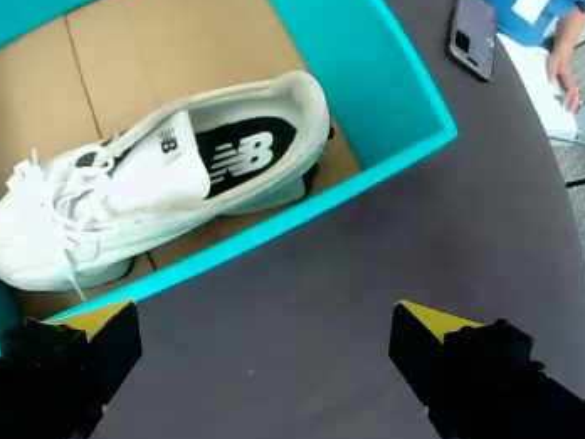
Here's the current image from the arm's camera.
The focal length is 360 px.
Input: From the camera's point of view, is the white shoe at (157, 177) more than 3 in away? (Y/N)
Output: Y
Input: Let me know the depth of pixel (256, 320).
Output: Roughly 30.6 cm from the viewpoint.
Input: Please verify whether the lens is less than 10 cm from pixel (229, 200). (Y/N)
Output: N
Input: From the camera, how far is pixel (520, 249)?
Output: It's 38.1 cm away.
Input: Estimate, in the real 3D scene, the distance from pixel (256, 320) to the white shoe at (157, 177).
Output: Estimated: 16.7 cm.
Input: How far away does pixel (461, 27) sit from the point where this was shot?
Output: About 37.3 cm.
